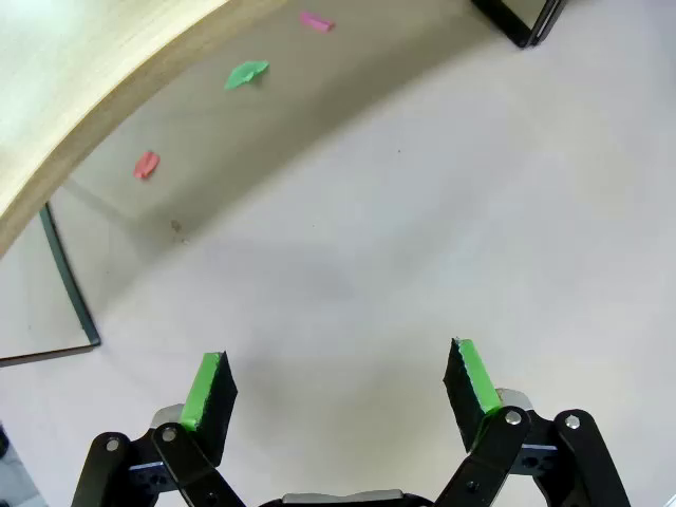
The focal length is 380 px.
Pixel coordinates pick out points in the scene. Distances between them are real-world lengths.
(1) I want to know how far the point at (295, 110) is from the point at (104, 165).
Solution: 16.4 cm
(2) Between the point at (196, 176) and the point at (474, 150), how far is it?
Solution: 19.0 cm
(3) The point at (329, 196) is how far from the camera?
Solution: 24.2 cm
(4) From this vantage point, how far off is the point at (104, 165)?
Solution: 26.6 cm
